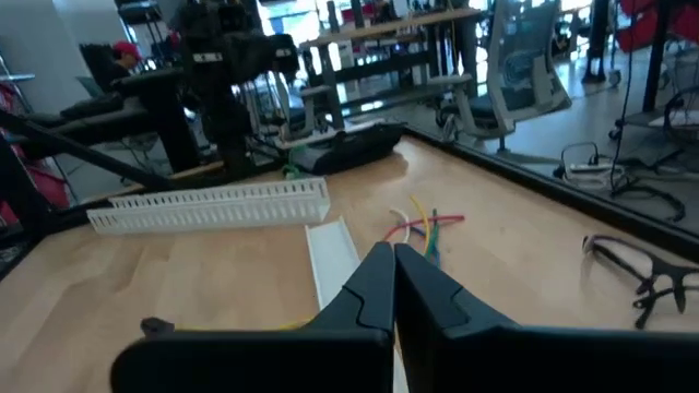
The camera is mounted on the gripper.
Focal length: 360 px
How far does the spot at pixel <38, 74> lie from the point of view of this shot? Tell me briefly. Estimated at 287.4cm.
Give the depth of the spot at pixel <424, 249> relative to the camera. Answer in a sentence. The spot at pixel <424, 249> sits about 39.0cm away.
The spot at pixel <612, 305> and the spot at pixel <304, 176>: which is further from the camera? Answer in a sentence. The more distant is the spot at pixel <304, 176>.
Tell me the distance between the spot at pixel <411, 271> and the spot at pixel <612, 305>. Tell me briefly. Just about 28.7cm.
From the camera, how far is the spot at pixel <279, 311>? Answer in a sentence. I'd say 34.0cm.
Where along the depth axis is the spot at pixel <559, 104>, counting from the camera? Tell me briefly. Depth: 231.4cm.
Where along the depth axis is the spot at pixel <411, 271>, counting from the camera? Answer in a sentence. I'd estimate 8.3cm.
